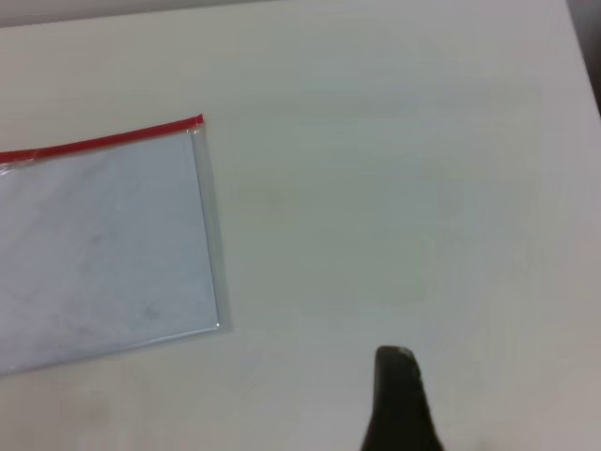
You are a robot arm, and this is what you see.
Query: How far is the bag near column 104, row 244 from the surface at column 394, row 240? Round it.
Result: 29 cm
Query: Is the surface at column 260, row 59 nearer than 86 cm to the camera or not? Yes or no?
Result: yes
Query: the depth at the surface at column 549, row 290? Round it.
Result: 51 cm
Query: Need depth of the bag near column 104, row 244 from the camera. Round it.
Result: 57 cm
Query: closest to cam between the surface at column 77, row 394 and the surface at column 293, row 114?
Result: the surface at column 77, row 394
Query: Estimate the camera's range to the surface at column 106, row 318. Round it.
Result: 54 cm
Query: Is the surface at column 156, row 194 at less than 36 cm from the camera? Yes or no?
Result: no
